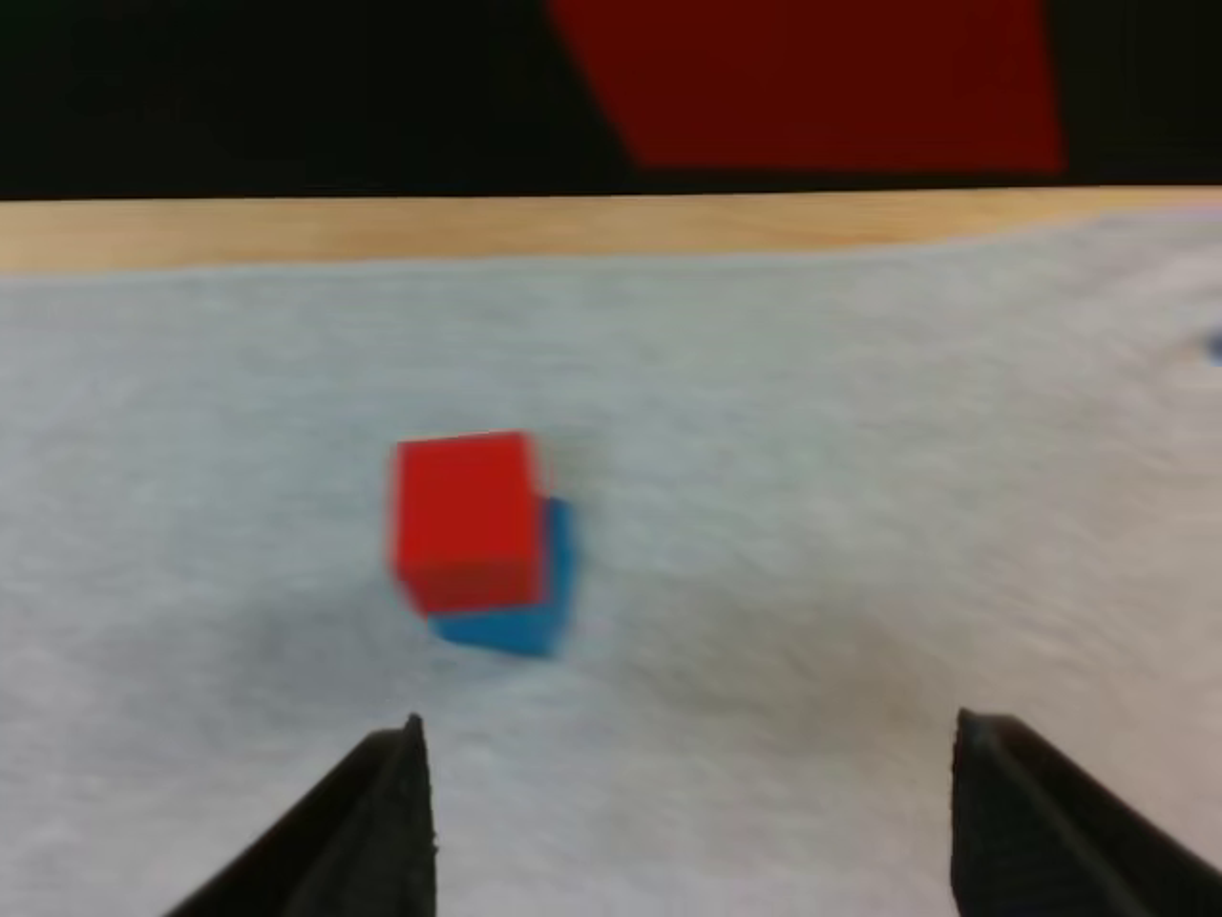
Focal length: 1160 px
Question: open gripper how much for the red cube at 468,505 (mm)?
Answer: 40 mm

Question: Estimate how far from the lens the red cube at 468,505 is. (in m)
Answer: 0.322 m

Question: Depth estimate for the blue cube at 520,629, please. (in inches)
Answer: 14.4 in

